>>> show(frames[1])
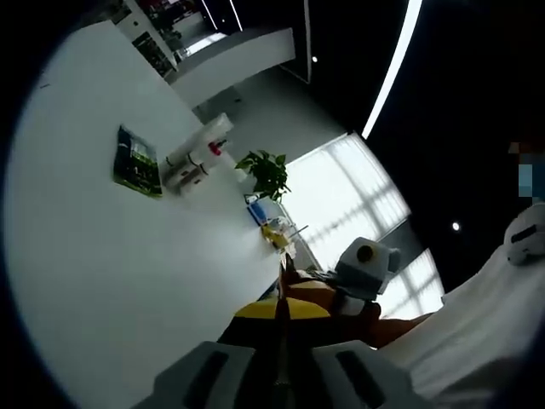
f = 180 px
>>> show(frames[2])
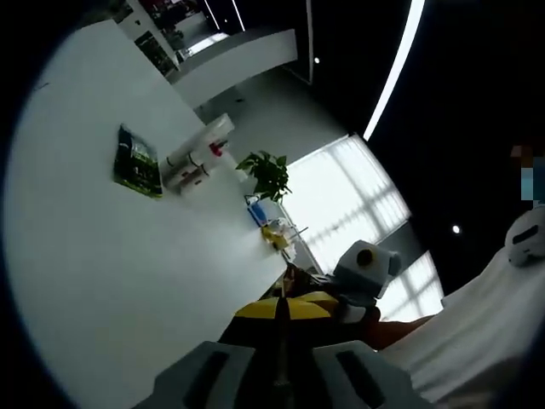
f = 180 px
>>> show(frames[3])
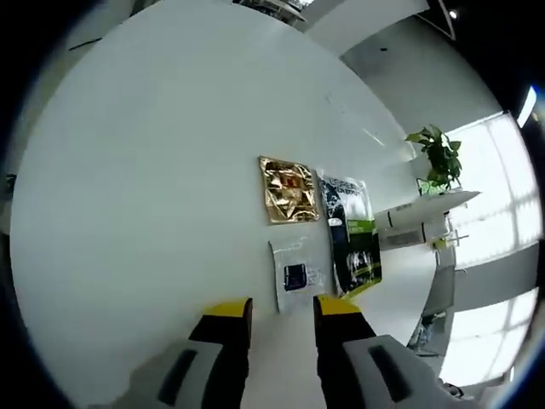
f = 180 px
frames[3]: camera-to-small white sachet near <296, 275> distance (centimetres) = 14
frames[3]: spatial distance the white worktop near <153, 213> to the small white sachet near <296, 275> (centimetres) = 12
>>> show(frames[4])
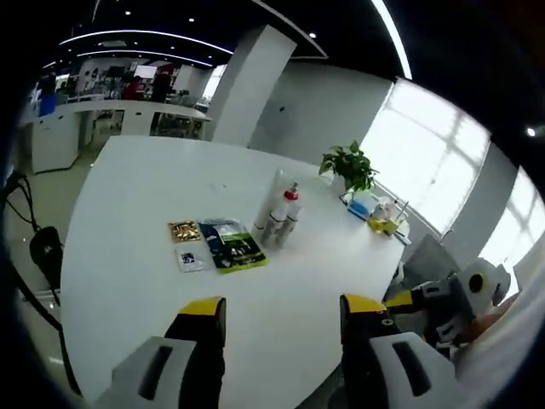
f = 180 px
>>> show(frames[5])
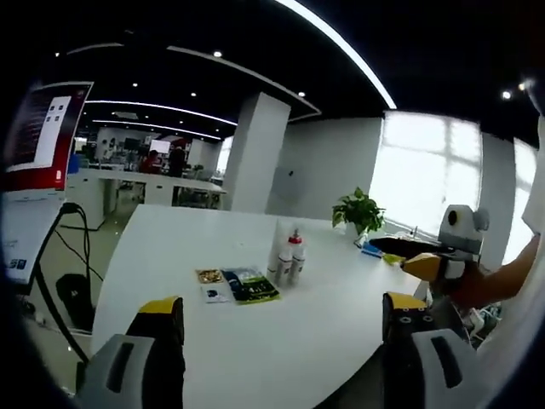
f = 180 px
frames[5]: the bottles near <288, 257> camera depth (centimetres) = 46
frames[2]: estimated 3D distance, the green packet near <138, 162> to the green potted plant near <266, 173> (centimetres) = 98
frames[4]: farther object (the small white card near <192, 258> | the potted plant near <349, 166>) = potted plant
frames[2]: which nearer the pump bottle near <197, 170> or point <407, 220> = pump bottle near <197, 170>
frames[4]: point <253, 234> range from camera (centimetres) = 43
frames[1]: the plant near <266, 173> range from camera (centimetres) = 118
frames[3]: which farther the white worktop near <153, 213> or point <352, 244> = point <352, 244>
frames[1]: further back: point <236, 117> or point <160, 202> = point <236, 117>
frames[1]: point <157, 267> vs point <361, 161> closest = point <157, 267>
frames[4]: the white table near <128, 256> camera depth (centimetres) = 22
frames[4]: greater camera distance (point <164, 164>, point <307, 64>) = point <307, 64>
